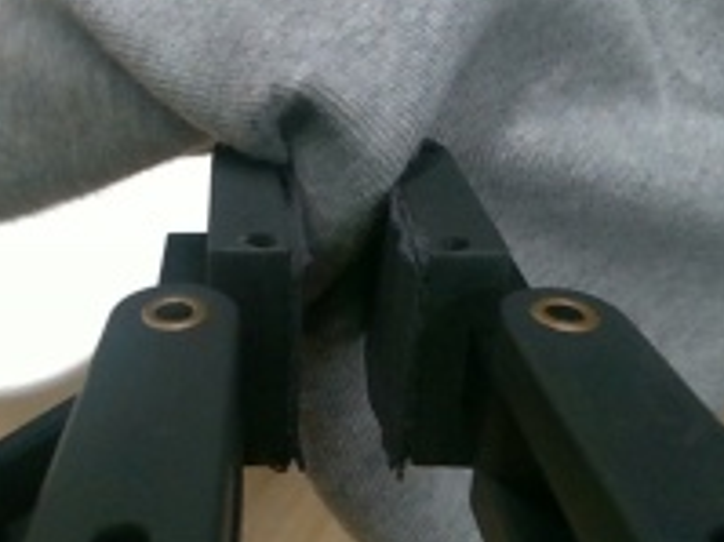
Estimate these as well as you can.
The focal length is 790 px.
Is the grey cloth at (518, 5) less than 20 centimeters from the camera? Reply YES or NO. YES
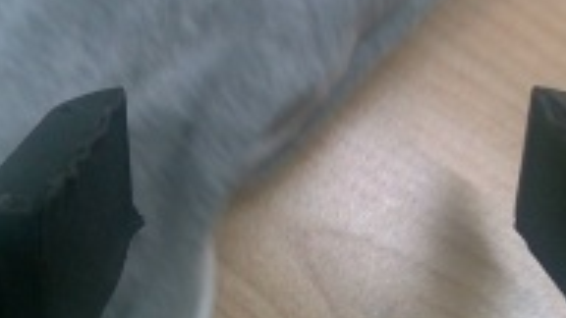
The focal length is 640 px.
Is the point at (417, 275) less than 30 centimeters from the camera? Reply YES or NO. YES
